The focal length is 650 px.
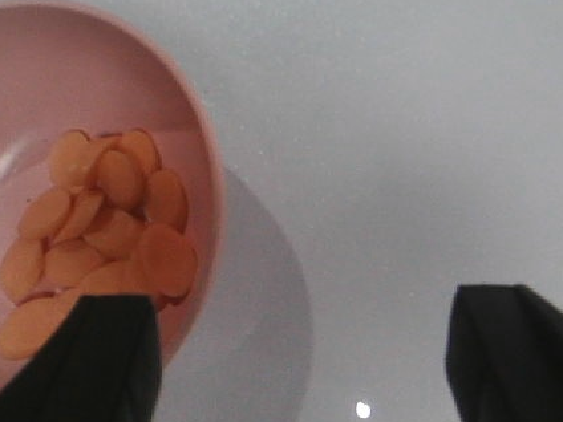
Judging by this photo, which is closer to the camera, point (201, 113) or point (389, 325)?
point (201, 113)

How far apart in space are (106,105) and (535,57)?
0.534ft

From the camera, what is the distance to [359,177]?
0.814 feet

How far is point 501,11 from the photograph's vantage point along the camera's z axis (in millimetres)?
245

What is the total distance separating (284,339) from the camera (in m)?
0.246

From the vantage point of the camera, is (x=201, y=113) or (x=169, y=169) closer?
(x=201, y=113)

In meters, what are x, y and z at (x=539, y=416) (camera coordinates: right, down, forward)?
(0.032, 0.025, 0.083)

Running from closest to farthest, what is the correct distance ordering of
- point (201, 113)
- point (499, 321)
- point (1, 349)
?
1. point (499, 321)
2. point (201, 113)
3. point (1, 349)

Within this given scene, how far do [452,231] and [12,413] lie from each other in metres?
0.187

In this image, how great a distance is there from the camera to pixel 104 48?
0.226 m

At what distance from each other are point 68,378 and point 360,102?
18.4 cm

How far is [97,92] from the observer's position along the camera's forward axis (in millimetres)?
245

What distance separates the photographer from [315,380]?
24.3cm

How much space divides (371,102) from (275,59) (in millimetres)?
42

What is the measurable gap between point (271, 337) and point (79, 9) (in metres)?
0.134

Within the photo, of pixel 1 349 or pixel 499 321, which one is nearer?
pixel 499 321

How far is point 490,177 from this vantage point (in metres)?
0.241

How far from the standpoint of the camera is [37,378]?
8.7cm

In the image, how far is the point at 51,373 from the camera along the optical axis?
8.9cm

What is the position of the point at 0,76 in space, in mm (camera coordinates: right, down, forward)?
(-99, -48, 231)

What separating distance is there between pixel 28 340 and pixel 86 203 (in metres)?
0.051

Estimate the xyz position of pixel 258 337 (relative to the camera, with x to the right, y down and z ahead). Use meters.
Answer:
(-0.009, 0.047, 0.247)

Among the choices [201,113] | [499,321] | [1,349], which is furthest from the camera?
[1,349]
